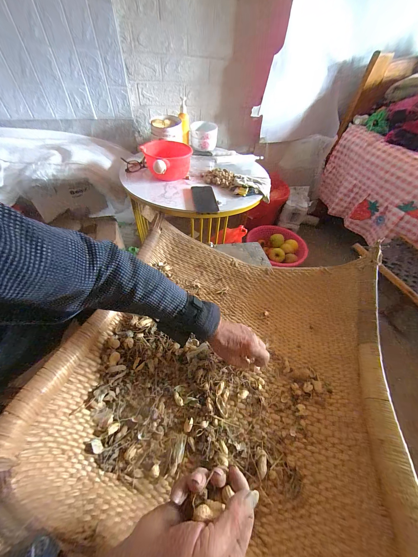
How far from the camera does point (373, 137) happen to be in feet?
3.305

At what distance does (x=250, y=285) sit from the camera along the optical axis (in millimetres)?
602

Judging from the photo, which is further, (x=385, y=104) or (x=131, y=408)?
(x=385, y=104)

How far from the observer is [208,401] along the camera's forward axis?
40.1 centimetres

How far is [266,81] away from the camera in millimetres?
902

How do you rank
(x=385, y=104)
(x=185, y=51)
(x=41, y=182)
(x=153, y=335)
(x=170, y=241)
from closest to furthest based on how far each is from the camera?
(x=153, y=335), (x=170, y=241), (x=41, y=182), (x=185, y=51), (x=385, y=104)

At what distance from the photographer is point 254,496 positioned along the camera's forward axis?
20.8cm

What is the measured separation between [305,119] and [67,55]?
104.5cm

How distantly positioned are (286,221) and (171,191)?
2.471 ft

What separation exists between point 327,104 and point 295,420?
52.17 inches

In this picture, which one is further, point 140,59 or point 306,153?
point 306,153

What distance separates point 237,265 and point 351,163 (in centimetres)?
98.3

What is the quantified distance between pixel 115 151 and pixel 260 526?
1.293 m

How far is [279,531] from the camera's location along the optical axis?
0.304 metres

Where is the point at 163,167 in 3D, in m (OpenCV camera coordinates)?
(-0.131, -0.322, 0.590)

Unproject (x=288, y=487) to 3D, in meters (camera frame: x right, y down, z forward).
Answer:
(0.131, 0.345, 0.336)

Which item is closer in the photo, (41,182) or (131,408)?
(131,408)

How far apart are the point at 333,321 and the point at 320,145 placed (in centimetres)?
105.4

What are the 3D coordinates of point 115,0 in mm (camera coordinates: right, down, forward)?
(-301, -892, 653)

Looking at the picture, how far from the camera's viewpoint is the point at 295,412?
0.409m

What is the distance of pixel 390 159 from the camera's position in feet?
3.105

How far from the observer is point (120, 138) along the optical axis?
94.4cm

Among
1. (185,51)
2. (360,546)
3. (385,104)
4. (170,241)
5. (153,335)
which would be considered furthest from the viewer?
(385,104)
